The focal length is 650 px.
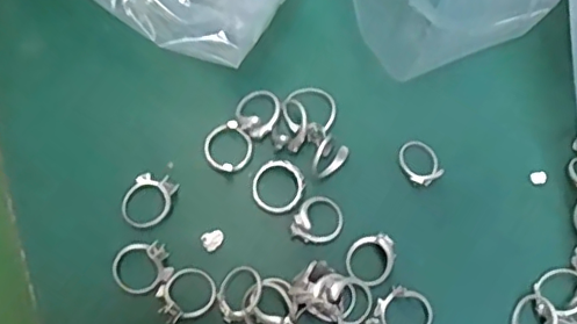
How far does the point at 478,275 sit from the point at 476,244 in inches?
0.54

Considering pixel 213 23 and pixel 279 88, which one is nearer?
pixel 213 23

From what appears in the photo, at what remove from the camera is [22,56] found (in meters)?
0.294

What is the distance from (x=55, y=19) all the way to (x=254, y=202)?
0.125m

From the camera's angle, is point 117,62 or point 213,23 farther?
point 117,62

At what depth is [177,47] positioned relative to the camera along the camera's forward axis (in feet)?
0.865

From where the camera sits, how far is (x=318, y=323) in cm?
26.8

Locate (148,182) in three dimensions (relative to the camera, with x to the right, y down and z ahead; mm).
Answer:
(-60, 9, 278)

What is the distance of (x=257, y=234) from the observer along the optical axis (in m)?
0.277

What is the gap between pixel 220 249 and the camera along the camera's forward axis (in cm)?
27.6

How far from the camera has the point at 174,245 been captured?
0.904 ft

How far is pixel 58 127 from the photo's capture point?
28.7 cm

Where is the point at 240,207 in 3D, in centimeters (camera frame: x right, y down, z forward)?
(-2.0, 1.9, 28.0)

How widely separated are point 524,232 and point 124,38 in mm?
197

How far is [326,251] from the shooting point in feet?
0.909

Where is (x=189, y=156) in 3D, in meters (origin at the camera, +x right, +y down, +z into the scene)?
(-0.043, -0.003, 0.284)

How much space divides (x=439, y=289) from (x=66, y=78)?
18.8cm

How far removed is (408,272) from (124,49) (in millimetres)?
160

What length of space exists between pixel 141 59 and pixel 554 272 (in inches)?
7.98

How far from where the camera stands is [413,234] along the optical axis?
0.286 meters

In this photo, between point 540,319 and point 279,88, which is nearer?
point 540,319
